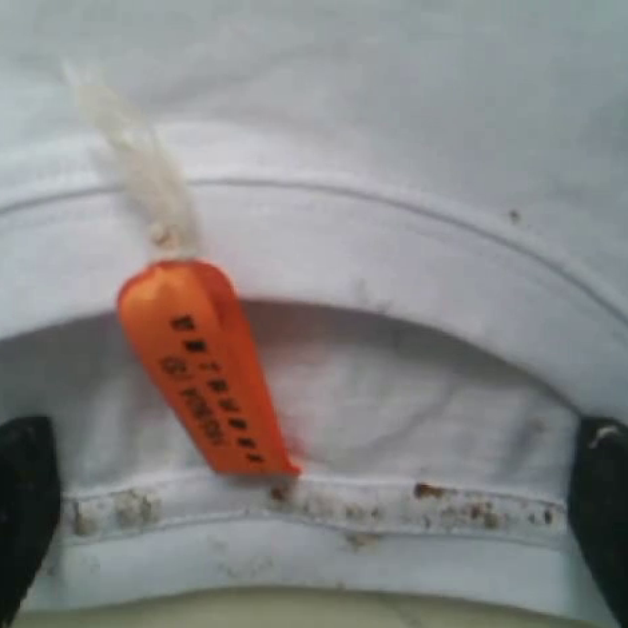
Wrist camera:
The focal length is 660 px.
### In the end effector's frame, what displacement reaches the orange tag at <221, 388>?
15mm left, 25mm up, 16mm back

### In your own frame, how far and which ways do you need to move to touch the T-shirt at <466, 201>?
21mm right, 50mm up, 5mm back

